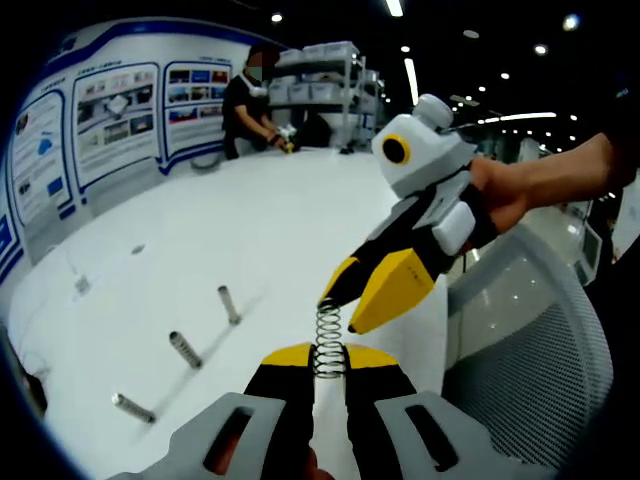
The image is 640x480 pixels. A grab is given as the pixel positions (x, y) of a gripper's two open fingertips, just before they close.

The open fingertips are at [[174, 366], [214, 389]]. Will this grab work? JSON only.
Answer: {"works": false, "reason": "slips"}

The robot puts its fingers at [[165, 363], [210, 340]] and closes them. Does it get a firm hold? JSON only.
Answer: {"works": true}

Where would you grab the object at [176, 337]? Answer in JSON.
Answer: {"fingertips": [[170, 343], [206, 361]]}

